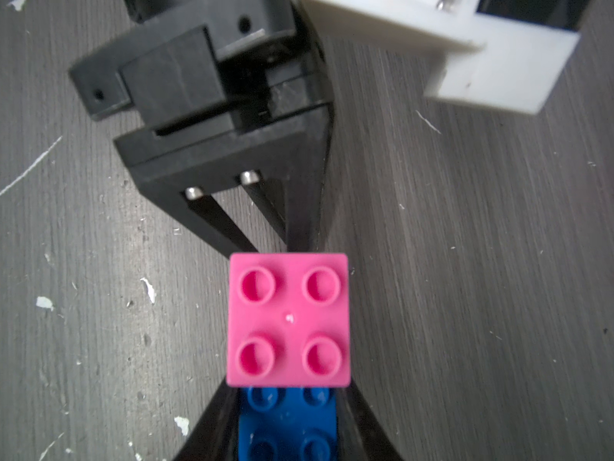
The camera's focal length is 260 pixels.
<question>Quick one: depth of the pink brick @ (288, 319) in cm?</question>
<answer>7.1 cm or so.</answer>
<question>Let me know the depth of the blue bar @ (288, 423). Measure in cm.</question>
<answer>7.5 cm from the camera.</answer>
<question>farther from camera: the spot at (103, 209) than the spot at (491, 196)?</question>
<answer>No</answer>
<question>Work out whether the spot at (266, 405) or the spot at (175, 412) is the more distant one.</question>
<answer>The more distant is the spot at (175, 412).</answer>
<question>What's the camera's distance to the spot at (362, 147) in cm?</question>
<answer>Roughly 17.8 cm.</answer>
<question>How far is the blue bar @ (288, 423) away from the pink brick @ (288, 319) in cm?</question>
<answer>I get 3.0 cm.</answer>
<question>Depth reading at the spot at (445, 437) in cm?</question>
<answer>Roughly 15.8 cm from the viewpoint.</answer>
